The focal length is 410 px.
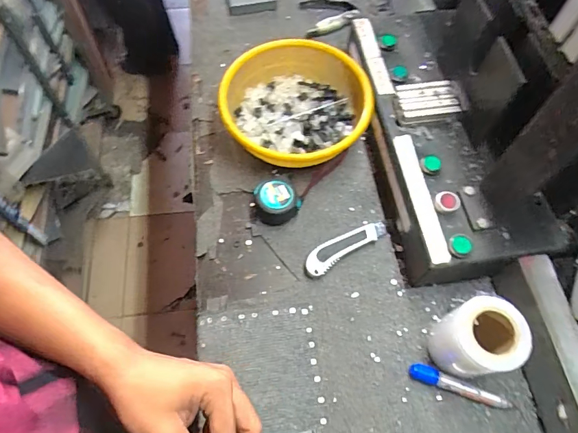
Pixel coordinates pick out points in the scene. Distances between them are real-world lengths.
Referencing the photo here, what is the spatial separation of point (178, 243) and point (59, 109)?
606 mm

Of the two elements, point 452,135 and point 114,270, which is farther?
point 114,270

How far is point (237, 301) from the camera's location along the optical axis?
0.558m

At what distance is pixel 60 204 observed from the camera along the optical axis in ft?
4.475

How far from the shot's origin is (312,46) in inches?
26.60

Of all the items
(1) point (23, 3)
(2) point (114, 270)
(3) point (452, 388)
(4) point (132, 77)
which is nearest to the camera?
(3) point (452, 388)

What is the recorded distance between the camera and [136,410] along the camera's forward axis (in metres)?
0.321

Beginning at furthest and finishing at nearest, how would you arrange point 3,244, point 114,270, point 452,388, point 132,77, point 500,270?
point 132,77 → point 114,270 → point 500,270 → point 452,388 → point 3,244

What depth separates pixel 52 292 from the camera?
0.357 metres

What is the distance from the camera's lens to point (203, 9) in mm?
780

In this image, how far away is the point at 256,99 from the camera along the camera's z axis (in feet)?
2.230

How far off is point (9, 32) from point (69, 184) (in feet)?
1.596

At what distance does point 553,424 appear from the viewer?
0.492 m

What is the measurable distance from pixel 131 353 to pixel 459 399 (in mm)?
398

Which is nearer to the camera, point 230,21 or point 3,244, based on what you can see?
point 3,244

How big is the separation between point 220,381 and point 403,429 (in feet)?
0.926

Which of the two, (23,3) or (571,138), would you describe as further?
(23,3)

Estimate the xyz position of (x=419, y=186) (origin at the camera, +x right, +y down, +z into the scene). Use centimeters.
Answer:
(17.7, -4.1, 55.7)

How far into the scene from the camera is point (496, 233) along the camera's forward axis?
0.517m

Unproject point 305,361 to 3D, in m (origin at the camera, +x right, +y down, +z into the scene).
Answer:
(0.021, 0.187, 0.527)

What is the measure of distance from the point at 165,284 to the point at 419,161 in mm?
1238

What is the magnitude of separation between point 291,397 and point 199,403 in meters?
0.202

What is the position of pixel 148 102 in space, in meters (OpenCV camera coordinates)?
(-0.692, -0.562, 1.994)
